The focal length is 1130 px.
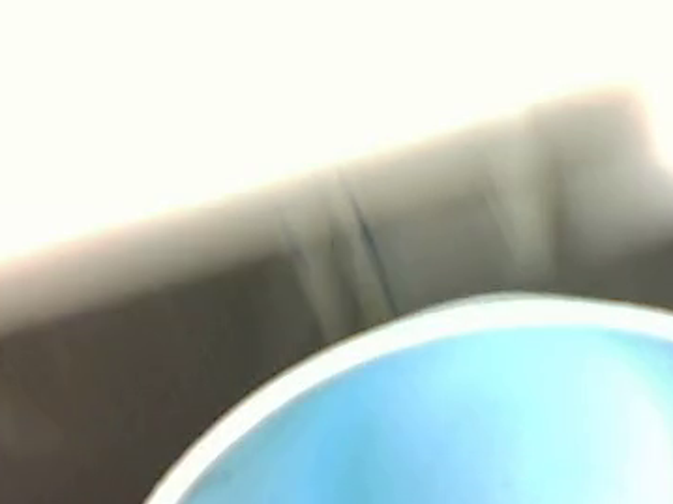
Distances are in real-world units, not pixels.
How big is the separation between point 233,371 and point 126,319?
0.080 meters

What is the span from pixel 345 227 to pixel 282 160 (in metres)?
0.084

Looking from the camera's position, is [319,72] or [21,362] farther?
[319,72]

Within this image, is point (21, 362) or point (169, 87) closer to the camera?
point (21, 362)

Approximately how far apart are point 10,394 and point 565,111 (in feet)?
1.390

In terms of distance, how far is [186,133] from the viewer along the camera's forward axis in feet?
2.673

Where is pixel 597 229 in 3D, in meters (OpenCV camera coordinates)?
(0.167, -0.015, 0.720)

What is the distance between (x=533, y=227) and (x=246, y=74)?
247 millimetres

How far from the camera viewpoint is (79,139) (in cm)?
81.9

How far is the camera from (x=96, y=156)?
31.66 inches

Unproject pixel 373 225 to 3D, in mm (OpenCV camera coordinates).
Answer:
(24, -17, 734)

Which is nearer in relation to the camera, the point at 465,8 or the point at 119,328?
the point at 119,328

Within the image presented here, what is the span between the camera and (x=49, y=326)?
0.684 metres

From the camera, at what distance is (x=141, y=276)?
0.713 m

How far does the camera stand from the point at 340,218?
74.2 cm

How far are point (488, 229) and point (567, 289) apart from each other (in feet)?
0.230

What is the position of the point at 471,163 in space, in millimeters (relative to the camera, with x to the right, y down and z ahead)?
(93, -61, 776)

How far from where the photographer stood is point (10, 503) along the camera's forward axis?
1.951 ft

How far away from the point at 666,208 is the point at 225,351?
0.301m

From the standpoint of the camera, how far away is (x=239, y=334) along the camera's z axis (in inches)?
26.42

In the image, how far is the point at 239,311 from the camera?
2.245 ft
